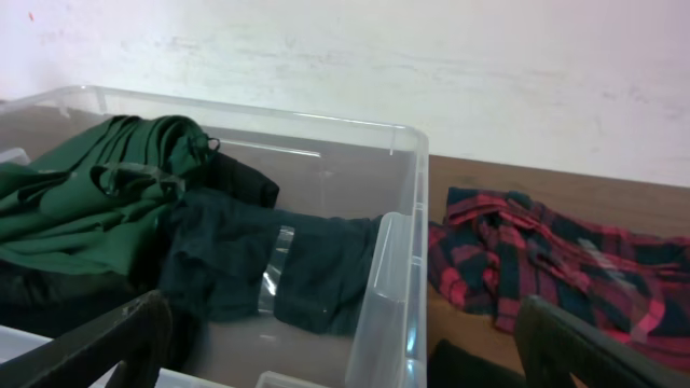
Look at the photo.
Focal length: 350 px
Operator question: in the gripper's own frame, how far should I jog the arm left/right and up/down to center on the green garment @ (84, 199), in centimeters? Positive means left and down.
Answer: 18.6, 3.7
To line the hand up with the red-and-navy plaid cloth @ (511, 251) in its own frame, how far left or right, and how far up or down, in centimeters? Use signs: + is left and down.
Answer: -14.6, 10.1
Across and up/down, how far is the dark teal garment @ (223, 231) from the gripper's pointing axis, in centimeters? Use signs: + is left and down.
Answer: 9.6, 7.4
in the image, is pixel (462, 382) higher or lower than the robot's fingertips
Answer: lower
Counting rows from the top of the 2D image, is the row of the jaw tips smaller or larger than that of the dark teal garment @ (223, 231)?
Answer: larger
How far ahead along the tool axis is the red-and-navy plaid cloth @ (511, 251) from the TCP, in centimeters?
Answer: 18.3
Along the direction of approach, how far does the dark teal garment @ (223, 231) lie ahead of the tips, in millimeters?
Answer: 171
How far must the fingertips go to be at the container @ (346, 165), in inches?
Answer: 10.3
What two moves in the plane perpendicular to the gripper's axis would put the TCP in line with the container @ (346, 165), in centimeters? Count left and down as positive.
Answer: -0.3, 4.9
